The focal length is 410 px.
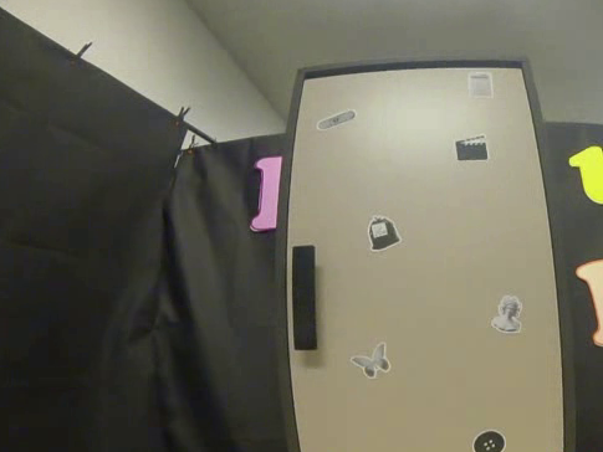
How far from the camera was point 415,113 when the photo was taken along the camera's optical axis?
0.52 m

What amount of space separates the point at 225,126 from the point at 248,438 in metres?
1.85

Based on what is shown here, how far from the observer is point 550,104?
2.28m

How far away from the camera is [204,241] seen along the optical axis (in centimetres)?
143.0

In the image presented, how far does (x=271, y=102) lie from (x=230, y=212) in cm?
179.0

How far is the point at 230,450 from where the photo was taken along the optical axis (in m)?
1.06

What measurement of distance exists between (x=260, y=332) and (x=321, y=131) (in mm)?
876

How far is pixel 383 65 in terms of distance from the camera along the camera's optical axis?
569mm

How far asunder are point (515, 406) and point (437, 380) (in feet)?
0.31

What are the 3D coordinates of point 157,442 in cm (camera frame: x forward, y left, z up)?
(106.3, 52.7, -70.8)

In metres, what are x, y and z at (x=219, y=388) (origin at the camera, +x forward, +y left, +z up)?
(1.159, 0.288, -0.540)

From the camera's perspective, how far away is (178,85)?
1886mm

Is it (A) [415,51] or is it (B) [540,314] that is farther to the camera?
(A) [415,51]

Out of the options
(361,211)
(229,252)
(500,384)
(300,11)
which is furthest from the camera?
(300,11)

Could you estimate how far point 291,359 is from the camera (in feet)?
1.46

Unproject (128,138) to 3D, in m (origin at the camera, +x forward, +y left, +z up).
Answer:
(1.380, 0.666, 0.381)

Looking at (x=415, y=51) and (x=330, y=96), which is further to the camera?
(x=415, y=51)

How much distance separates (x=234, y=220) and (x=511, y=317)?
1.20 meters

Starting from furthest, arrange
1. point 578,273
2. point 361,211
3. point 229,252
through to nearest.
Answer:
1. point 229,252
2. point 578,273
3. point 361,211

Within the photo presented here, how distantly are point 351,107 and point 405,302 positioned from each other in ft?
1.04

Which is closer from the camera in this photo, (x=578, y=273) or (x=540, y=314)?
(x=540, y=314)

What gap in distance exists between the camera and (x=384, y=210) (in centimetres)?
47.8

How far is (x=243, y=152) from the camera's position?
1.67 meters
